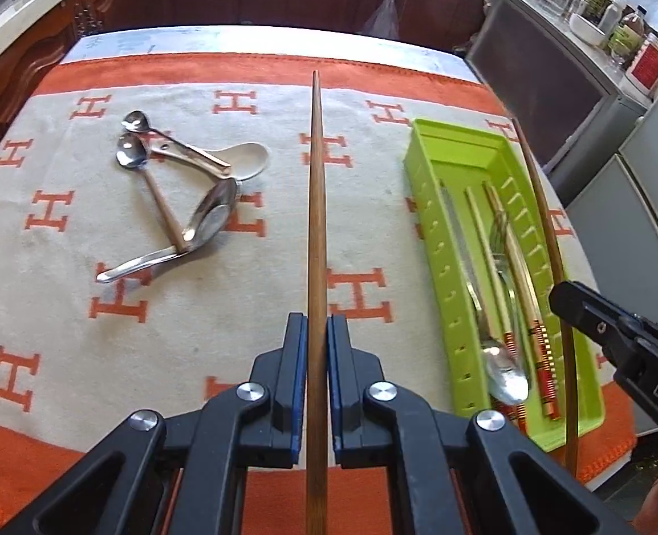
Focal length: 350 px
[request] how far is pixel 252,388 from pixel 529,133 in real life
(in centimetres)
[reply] about 94.1 centimetres
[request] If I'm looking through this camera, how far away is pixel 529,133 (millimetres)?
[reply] about 758 millimetres
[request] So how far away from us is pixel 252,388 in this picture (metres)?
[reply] about 0.084 metres
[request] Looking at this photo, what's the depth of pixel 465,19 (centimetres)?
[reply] about 88.8 centimetres
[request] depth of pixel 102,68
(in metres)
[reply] about 0.331 metres
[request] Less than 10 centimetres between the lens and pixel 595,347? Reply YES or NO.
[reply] NO
